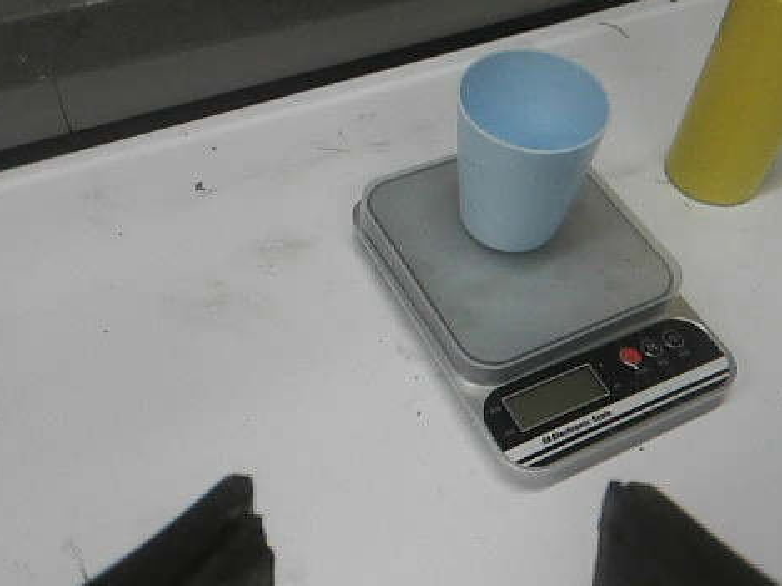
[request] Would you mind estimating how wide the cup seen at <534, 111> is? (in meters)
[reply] 0.067 meters.
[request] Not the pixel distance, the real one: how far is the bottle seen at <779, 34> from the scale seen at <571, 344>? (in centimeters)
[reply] 20.2 centimeters.
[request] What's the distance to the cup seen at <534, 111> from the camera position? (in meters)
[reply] 0.437 meters.
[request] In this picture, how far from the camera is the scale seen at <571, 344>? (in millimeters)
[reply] 425 millimeters.
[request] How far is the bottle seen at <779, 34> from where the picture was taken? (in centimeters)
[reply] 44.1 centimeters.
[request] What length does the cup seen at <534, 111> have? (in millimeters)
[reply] 101 millimeters.
